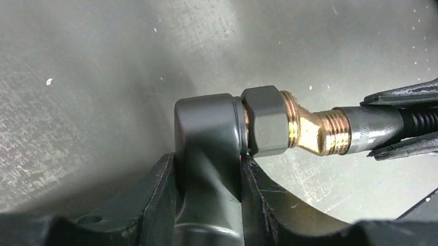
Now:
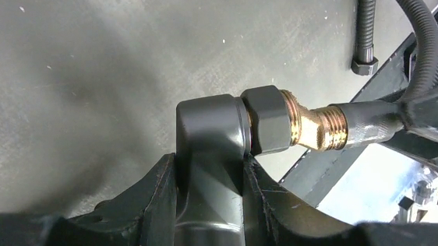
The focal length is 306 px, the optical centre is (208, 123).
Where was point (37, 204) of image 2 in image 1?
hidden
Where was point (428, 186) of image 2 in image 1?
out of view
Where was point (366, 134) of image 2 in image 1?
moved
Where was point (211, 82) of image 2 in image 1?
hidden
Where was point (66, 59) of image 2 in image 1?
[176, 75]
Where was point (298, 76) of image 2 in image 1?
hidden
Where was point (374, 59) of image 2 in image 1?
out of view
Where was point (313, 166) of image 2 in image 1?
out of view
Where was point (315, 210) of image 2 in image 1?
on the gripper
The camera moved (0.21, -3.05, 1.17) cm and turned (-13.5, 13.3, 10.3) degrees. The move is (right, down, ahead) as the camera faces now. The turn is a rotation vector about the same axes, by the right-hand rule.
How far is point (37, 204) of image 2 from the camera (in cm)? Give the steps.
In image 1: hidden, so can't triangulate
Estimated depth ≈ 17.6 cm
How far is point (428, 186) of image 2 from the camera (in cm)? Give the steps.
In image 1: out of view, so can't triangulate
Estimated depth ≈ 69.0 cm
